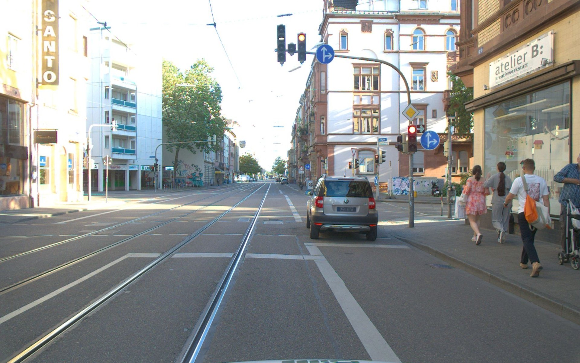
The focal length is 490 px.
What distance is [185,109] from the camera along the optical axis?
241 feet

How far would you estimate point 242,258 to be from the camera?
32.7 feet

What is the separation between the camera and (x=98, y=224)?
17.4m

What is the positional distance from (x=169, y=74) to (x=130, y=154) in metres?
17.2

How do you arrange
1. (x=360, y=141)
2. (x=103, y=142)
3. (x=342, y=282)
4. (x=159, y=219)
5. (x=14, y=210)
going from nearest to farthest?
(x=342, y=282), (x=159, y=219), (x=14, y=210), (x=360, y=141), (x=103, y=142)

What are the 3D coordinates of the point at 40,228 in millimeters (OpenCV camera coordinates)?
(-8816, 1648, 16946)

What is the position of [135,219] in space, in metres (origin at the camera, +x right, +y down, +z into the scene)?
(-6.45, 1.57, 19.80)

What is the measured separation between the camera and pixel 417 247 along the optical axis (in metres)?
11.9

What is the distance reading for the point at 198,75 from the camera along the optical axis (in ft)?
245

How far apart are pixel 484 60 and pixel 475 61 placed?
41 cm

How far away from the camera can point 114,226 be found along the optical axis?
16.5m

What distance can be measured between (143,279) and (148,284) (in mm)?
584

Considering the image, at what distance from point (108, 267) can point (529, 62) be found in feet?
32.5

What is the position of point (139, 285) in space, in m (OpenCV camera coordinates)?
(-2.32, 1.52, 7.28)

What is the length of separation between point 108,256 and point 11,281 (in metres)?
2.40

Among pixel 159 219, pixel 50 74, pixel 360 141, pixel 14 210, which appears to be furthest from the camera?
pixel 360 141

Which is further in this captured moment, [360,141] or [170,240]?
[360,141]

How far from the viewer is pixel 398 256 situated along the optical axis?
10.4 meters

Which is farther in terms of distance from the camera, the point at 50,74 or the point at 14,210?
the point at 50,74

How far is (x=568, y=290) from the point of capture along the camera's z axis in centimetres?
659

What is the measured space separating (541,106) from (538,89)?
1260mm

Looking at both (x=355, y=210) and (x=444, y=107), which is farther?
(x=444, y=107)

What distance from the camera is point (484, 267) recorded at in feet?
27.9
